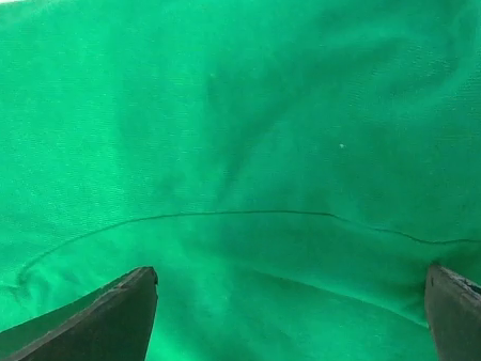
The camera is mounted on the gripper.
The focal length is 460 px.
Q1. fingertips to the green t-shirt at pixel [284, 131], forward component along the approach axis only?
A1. 0.041 m

